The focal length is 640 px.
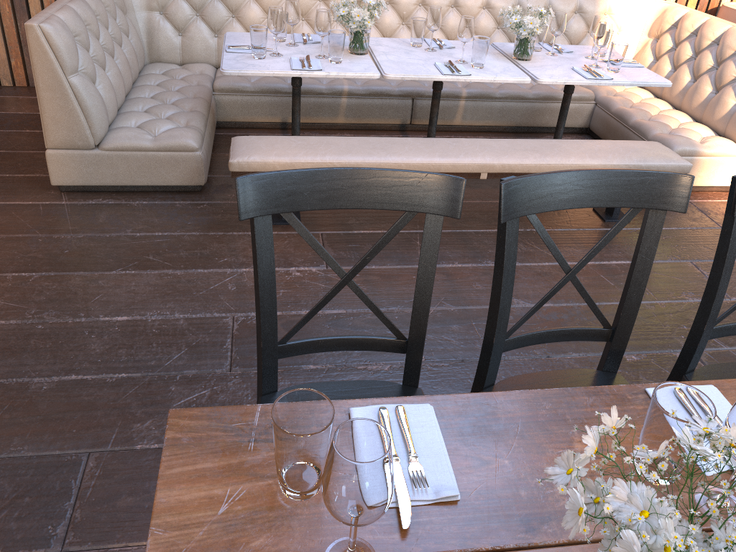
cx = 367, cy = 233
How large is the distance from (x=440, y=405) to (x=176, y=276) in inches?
71.9

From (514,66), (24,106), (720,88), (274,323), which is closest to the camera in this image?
(274,323)

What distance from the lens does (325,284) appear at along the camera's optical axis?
275cm

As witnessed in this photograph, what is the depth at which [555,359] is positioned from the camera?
243 cm

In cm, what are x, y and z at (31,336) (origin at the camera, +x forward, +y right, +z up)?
(232, -123, -38)

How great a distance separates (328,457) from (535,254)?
2.48m

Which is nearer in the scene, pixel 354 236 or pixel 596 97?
pixel 354 236

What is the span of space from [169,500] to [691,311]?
8.16 ft

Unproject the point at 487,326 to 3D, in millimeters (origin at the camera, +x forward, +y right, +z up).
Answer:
(1530, 288, -225)

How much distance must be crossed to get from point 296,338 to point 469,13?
10.2ft

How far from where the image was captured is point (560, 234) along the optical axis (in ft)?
10.8

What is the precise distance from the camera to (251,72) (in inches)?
122

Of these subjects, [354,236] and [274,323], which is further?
[354,236]

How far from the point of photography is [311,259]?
9.55 feet

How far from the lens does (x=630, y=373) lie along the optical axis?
2386mm

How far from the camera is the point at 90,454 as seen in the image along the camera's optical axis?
189 cm

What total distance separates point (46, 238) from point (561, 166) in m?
2.46

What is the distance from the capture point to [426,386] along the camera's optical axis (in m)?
2.25

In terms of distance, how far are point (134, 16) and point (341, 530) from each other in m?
4.10

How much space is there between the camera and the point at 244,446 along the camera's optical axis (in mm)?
1051

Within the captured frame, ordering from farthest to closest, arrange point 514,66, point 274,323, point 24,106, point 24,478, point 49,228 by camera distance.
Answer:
point 24,106 → point 514,66 → point 49,228 → point 24,478 → point 274,323

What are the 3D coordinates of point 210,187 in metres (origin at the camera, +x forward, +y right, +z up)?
(3.46, -0.86, 0.25)

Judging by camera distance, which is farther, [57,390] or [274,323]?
[57,390]
